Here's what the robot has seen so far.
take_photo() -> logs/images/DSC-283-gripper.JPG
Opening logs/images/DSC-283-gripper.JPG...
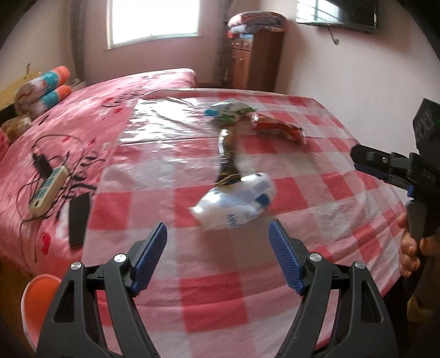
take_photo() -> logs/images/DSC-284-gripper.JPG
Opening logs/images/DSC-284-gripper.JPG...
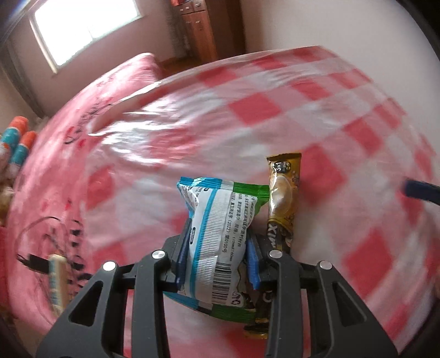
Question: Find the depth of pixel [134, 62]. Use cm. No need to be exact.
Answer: 84

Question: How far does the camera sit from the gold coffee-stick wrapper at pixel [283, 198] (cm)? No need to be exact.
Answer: 12

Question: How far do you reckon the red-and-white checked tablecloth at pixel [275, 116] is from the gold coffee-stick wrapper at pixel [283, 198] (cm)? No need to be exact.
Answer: 12

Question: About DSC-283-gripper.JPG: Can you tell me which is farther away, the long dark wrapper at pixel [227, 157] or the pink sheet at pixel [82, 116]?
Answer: pink sheet

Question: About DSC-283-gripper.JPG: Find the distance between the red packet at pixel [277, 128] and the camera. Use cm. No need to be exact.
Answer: 29

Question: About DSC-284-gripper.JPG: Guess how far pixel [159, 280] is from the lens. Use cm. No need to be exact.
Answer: 6

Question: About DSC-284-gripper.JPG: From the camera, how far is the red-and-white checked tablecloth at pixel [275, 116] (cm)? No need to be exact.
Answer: 19

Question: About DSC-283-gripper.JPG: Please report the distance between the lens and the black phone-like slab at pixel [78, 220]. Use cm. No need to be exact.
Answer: 25

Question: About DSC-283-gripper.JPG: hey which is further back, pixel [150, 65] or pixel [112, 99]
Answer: pixel [150, 65]

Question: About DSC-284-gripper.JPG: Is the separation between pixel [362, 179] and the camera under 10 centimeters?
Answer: No.

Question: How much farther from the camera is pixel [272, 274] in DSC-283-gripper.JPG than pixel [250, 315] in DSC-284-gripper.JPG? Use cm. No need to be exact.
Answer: 6

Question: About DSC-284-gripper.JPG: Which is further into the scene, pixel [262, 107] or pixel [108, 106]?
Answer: pixel [108, 106]

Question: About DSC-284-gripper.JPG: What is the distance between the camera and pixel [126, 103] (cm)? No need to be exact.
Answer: 25

